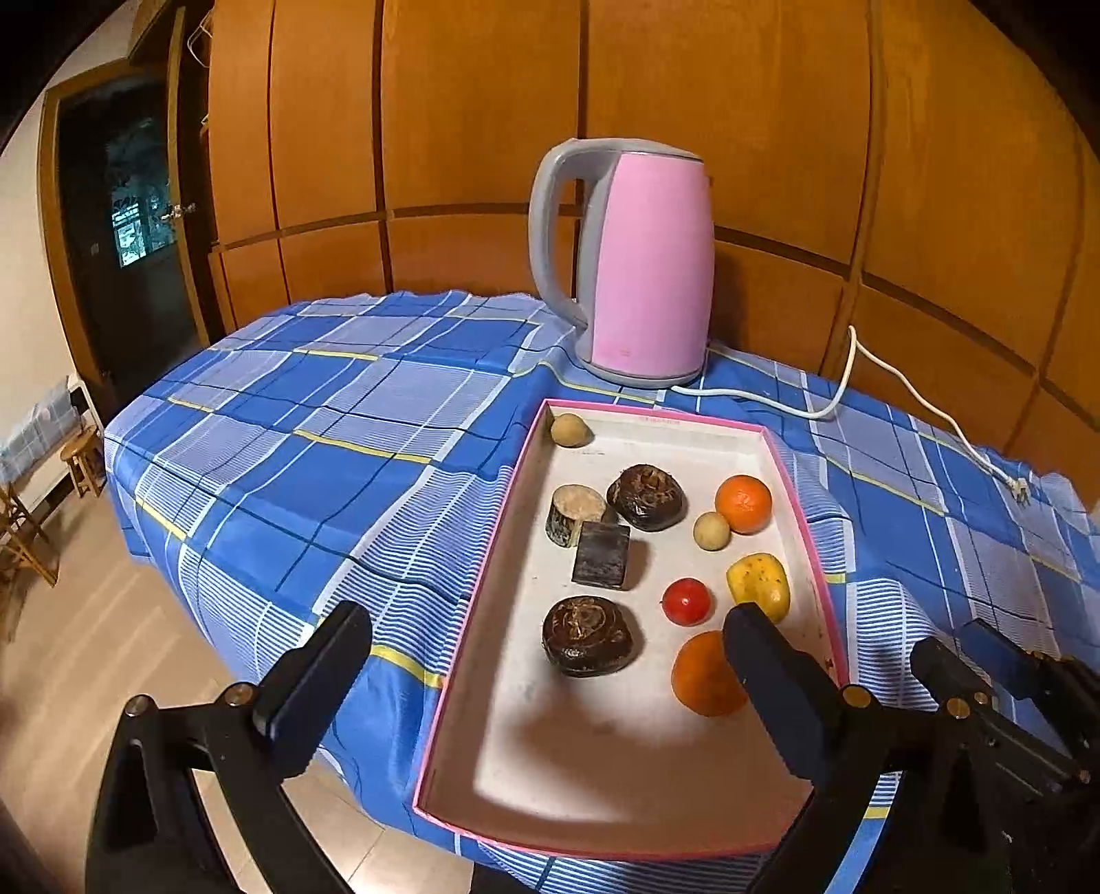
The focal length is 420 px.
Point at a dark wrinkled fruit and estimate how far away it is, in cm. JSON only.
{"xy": [643, 494], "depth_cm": 26.3}
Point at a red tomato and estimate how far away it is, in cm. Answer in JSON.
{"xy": [685, 603], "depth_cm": 20.4}
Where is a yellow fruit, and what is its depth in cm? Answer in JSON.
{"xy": [757, 578], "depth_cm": 21.2}
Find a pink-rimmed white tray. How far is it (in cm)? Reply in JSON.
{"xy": [601, 768], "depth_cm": 15.7}
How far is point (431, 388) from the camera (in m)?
0.421
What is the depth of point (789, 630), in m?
0.207
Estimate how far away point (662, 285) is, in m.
0.351
